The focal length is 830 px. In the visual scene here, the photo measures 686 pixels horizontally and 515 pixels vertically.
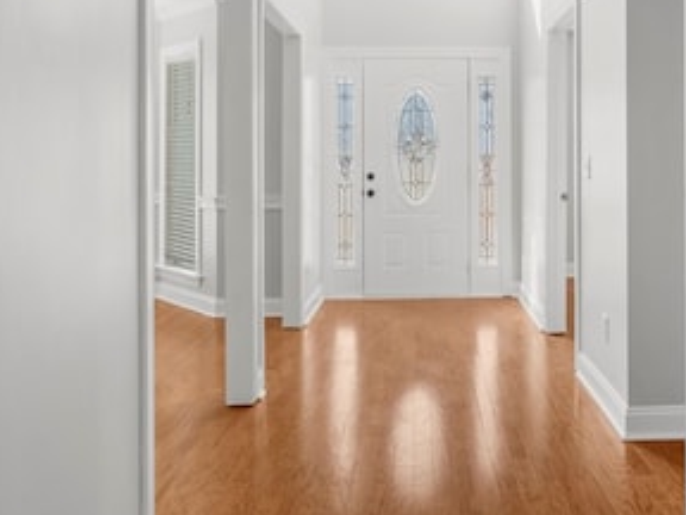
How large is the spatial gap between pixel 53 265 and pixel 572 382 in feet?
10.6

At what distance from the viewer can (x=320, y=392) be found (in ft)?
14.6

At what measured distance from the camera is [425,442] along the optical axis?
3.59 meters

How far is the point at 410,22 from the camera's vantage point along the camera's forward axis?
682cm

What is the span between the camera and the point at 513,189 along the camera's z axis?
6.91m

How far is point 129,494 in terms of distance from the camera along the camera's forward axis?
2.47 meters

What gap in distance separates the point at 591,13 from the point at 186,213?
4043mm

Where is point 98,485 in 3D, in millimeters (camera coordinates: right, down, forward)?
(-597, 558, 2235)

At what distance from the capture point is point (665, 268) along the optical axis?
348cm

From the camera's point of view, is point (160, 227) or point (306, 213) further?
point (160, 227)

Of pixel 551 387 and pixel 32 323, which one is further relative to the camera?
pixel 551 387

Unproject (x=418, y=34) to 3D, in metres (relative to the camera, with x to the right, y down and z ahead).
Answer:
(0.63, -1.87, 6.82)

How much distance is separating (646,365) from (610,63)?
1.38 m

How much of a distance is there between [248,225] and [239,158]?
329 millimetres

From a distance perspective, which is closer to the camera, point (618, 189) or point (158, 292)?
point (618, 189)

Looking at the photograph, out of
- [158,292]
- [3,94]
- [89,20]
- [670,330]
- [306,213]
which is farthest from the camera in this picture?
[158,292]

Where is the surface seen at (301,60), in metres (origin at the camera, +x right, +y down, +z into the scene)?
(-0.28, -1.37, 5.78)

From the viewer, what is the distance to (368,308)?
672 cm

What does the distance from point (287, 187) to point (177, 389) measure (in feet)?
5.72

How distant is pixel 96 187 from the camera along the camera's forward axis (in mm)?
2129

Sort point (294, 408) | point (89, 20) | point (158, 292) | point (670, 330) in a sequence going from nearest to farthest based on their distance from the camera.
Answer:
1. point (89, 20)
2. point (670, 330)
3. point (294, 408)
4. point (158, 292)

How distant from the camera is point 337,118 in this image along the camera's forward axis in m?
6.95

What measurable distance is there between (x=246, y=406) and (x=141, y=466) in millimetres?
1680
